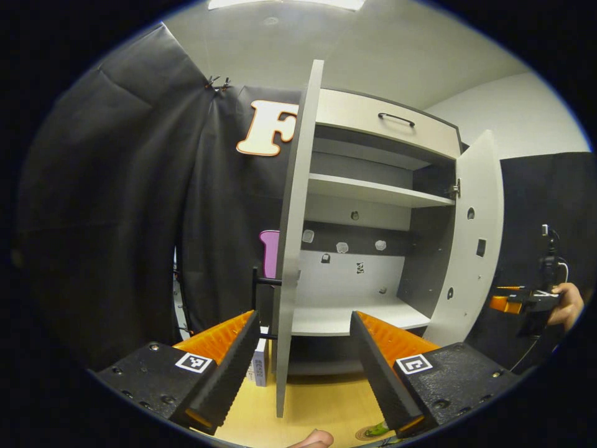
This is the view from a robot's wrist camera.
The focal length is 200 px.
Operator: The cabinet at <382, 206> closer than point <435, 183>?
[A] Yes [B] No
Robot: B
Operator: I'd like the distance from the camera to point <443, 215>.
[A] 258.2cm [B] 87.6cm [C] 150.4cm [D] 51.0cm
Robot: D
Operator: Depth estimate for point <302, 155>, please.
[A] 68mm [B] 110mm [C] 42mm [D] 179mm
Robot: D
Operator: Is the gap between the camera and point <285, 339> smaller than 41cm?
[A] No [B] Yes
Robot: B
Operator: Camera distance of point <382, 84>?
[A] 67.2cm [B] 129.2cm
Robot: B
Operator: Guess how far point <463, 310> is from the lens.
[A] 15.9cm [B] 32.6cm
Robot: B
